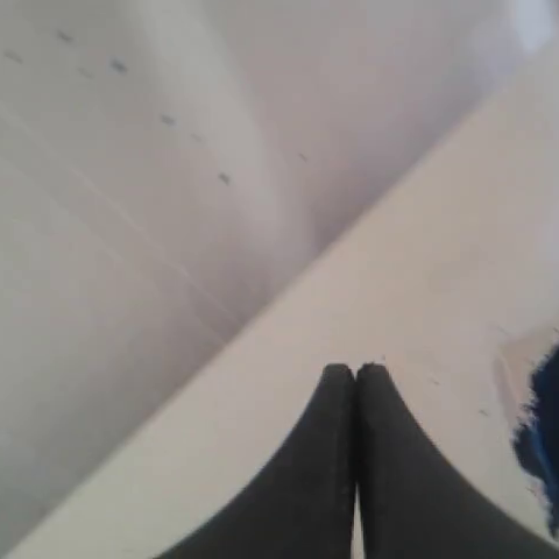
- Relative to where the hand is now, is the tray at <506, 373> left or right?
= right
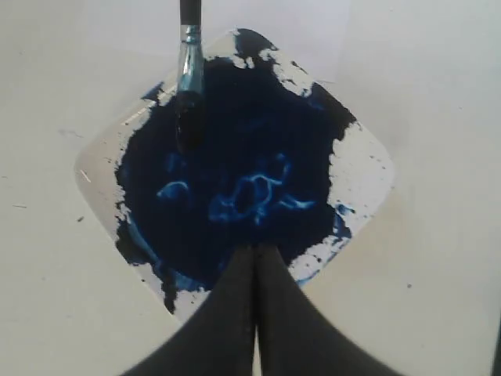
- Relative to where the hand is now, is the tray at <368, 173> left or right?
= right
